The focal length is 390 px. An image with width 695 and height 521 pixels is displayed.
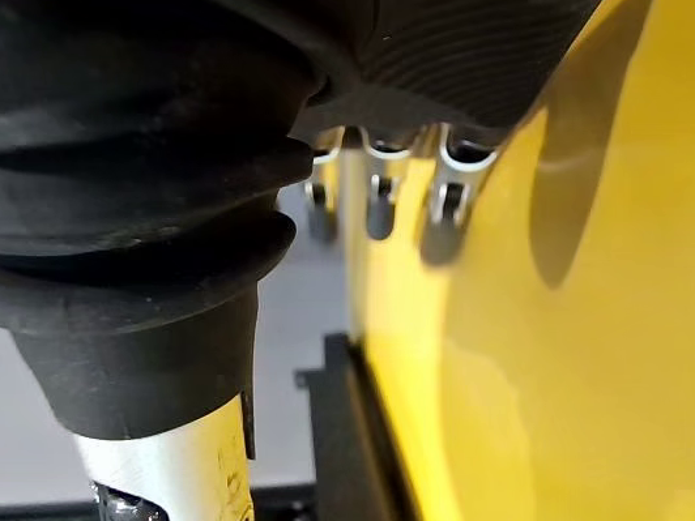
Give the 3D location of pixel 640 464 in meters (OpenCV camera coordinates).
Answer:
(0.064, 0.045, 0.088)

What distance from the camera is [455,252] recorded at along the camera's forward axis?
156mm

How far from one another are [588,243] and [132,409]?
0.348 feet

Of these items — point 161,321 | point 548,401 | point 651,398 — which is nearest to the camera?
point 161,321

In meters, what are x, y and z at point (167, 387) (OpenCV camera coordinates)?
(-0.034, 0.024, 0.072)

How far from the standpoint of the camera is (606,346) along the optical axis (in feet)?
0.308

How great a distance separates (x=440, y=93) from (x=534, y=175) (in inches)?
1.96

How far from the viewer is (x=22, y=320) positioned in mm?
54

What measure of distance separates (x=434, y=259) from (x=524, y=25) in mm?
107

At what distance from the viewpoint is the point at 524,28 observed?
7.0 cm

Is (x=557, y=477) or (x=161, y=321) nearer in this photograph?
(x=161, y=321)

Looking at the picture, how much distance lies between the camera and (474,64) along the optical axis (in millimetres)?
74

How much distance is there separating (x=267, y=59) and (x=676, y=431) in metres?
0.101

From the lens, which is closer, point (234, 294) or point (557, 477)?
point (234, 294)

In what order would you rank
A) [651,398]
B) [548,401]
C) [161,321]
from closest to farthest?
[161,321]
[651,398]
[548,401]

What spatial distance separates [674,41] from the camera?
7.5cm

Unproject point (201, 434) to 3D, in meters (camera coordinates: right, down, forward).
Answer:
(-0.030, 0.036, 0.079)

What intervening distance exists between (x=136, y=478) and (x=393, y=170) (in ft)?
0.382

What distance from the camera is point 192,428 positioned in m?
0.078

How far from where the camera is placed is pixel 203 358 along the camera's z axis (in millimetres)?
71

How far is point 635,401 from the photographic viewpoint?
8.8 cm

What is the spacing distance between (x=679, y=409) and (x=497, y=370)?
0.069 m
